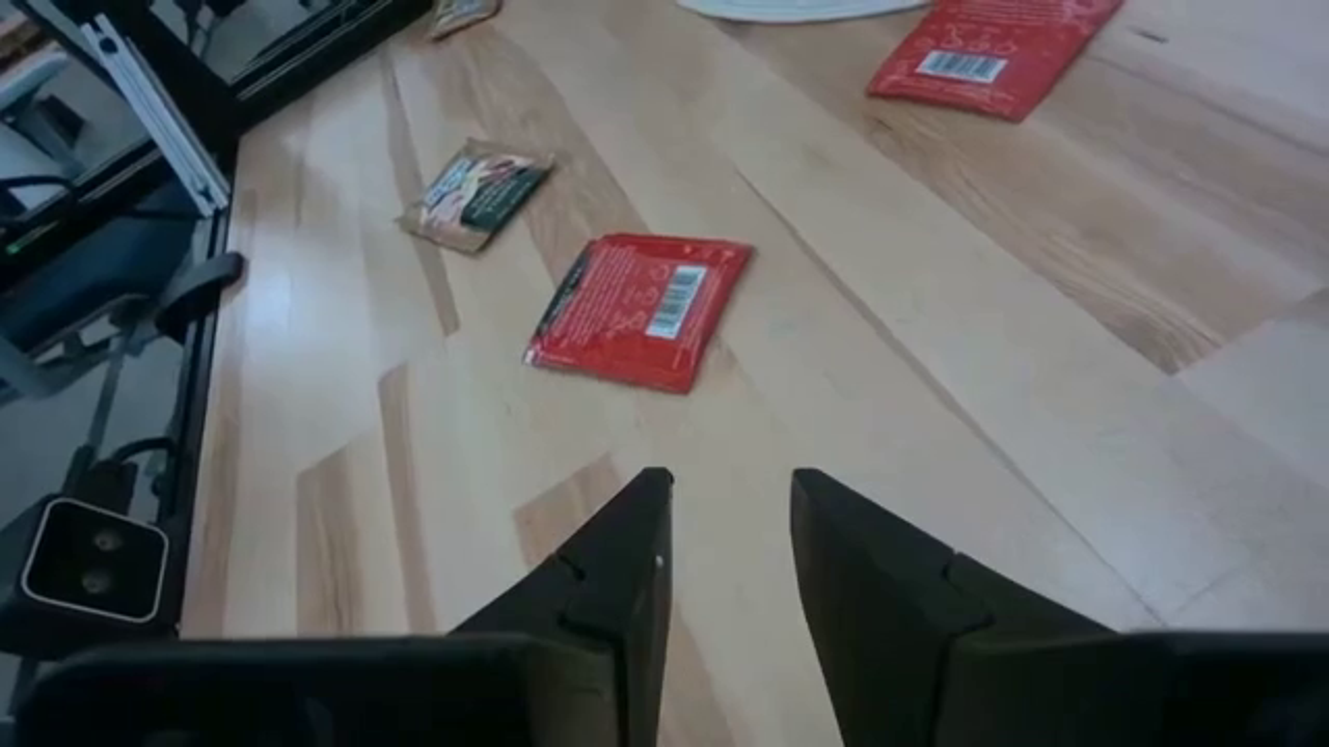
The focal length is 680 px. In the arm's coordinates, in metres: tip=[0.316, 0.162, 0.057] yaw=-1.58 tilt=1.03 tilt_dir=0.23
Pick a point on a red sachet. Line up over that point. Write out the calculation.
Red sachet: at (638, 312)
Spot straight below the gripper: (821, 619)
Error right in the picture ≈ -0.049 m
Error up in the picture ≈ 0.114 m
Picture right, in the arm's axes = (cos(yaw), sin(yaw)) = (cos(-1.58), sin(-1.58)) = (-0.009, -1.000)
Picture up, in the arm's axes = (-sin(yaw), cos(yaw)) = (1.000, -0.009)
Move = error right · picture right + error up · picture up = -0.049 · (-0.009, -1.000) + 0.114 · (1.000, -0.009) = (0.114, 0.048) m
Goal = tip + move = (0.316, 0.162) + (0.114, 0.048) = (0.430, 0.210) m
Length of the move = √(0.114² + 0.048²) = 0.124 m
Lined up before the move (within 0.02 m)? 0.124 ≥ 0.02, so no
